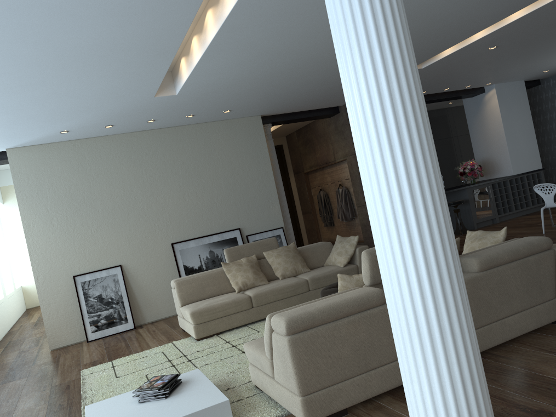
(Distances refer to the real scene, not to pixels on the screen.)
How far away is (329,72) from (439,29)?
4.99ft

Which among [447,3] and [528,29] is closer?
[447,3]

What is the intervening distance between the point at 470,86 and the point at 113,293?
823 centimetres

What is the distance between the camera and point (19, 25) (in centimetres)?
342

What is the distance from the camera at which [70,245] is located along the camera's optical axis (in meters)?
7.24

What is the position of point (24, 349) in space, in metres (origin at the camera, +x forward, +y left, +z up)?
(7.57, 3.96, -2.20)

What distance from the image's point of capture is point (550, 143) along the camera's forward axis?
11.8 meters

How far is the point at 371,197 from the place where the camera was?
1049 millimetres

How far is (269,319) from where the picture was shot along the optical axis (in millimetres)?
3179

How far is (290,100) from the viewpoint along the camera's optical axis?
7.84 meters

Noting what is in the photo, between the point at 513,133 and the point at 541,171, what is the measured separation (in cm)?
118

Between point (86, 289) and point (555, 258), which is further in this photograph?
point (86, 289)

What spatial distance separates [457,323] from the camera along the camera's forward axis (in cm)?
100

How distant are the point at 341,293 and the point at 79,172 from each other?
538 cm

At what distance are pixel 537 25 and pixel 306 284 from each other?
4.60 m

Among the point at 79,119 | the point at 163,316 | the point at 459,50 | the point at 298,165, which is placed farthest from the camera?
the point at 298,165

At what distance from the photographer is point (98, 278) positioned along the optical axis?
732 cm

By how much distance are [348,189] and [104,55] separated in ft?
21.4

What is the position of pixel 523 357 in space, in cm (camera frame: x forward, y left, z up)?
(335, -169, -103)

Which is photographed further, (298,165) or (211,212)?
(298,165)

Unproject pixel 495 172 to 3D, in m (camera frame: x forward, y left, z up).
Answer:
(11.20, -5.01, 0.82)

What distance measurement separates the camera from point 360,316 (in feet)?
10.2

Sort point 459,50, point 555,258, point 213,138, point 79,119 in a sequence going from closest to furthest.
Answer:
point 555,258 → point 79,119 → point 459,50 → point 213,138
